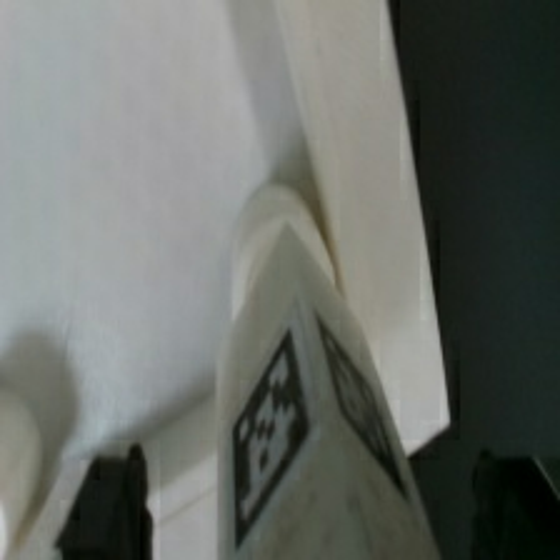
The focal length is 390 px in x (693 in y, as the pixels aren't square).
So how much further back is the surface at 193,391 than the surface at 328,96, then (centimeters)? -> The surface at 193,391 is farther by 4.0 centimetres.
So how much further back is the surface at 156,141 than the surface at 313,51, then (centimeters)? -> The surface at 156,141 is farther by 2.5 centimetres.
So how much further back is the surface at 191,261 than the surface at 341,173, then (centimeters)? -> The surface at 191,261 is farther by 2.7 centimetres.
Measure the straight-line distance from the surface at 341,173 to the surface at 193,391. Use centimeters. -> About 7.6 centimetres apart.
